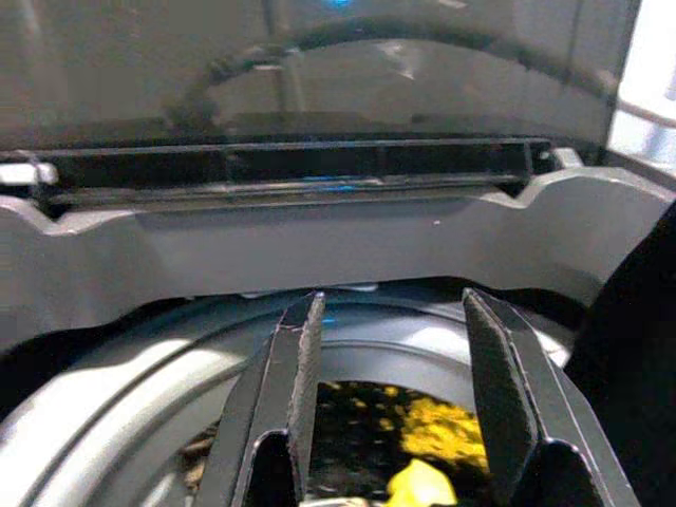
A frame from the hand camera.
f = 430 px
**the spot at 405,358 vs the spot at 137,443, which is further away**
spot at 405,358

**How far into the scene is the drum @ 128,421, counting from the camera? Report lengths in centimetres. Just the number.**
28.8

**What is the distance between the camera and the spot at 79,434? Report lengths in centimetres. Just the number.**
26.6

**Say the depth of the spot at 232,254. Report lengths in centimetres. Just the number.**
28.6

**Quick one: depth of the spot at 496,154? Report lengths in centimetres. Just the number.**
30.5

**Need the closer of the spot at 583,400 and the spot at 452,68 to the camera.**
spot at 583,400

